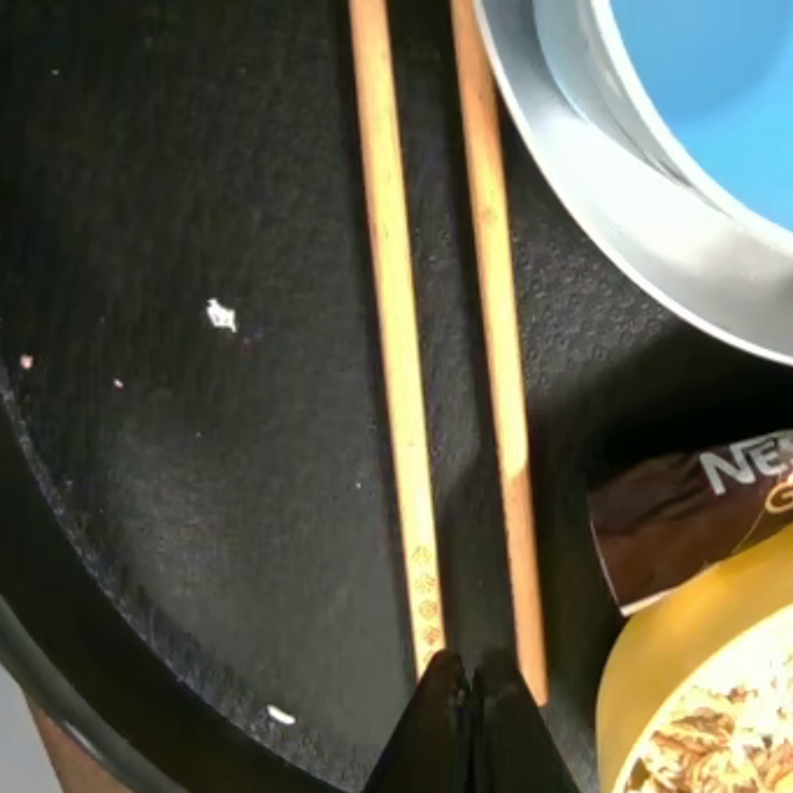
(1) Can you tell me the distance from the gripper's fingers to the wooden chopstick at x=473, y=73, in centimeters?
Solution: 11.2cm away.
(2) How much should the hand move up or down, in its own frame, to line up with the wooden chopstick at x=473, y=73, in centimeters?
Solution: It's 6.8cm up in the gripper's frame.
